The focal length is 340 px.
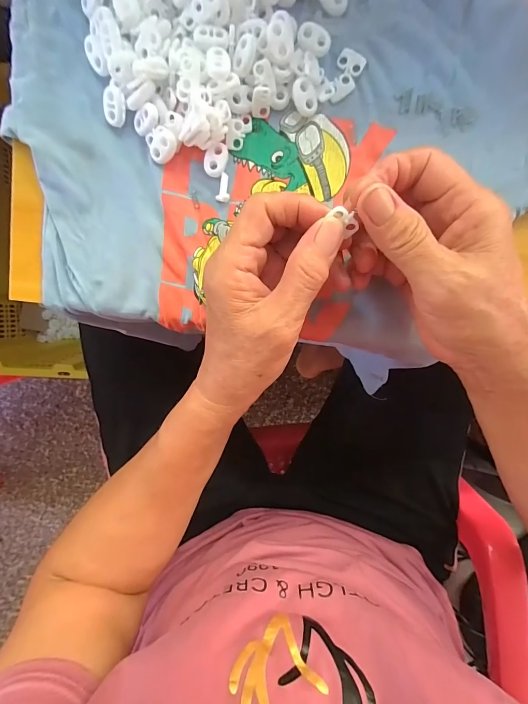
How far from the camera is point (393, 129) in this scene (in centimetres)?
23.1

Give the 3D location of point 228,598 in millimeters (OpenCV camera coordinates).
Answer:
(-25, 170, 232)

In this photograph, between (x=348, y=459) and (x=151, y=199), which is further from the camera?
(x=348, y=459)

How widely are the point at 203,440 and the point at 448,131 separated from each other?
10.71 inches

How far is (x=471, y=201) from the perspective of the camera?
166 mm

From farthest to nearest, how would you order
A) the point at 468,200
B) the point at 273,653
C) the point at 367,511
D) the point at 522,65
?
the point at 367,511, the point at 522,65, the point at 273,653, the point at 468,200

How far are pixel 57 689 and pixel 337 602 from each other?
0.561ft

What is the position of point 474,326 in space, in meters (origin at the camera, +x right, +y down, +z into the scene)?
(0.105, -0.013, 0.168)

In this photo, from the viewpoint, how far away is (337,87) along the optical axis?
22.9cm

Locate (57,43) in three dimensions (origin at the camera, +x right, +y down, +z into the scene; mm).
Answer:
(-140, -210, 229)

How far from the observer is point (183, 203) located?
0.241m

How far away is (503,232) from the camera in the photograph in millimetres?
165

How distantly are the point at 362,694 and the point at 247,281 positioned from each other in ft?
0.770

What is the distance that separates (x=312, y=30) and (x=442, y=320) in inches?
8.10

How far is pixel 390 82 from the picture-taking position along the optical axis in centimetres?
22.9

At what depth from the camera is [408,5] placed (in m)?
0.222

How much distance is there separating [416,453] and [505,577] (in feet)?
0.431

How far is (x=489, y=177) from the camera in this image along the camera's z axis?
0.770 ft

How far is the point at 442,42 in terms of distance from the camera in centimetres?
22.3

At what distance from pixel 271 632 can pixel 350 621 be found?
5.3cm

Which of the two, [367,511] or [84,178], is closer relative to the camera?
[84,178]

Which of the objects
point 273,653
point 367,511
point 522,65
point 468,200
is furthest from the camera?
point 367,511
